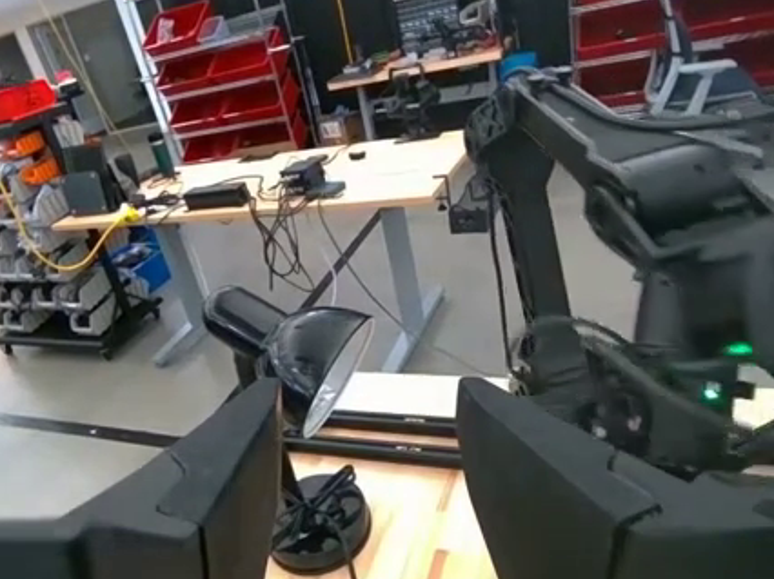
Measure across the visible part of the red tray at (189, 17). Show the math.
Actual size ≈ 52.3 cm
Edge pixels: (145, 38), (203, 21)
Apparent size = √((203 - 145)² + (38 - 21)²) = 60 px
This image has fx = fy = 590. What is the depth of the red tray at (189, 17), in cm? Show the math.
Distance from the camera = focal length · actual size / apparent size = 590 · 52.3 / 60 = 514.3 cm
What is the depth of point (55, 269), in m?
2.906
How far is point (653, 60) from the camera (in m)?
3.557
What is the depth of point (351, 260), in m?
3.393
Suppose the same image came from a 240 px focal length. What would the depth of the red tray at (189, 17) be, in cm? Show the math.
Distance from the camera = focal length · actual size / apparent size = 240 · 52.3 / 60 = 209.2 cm
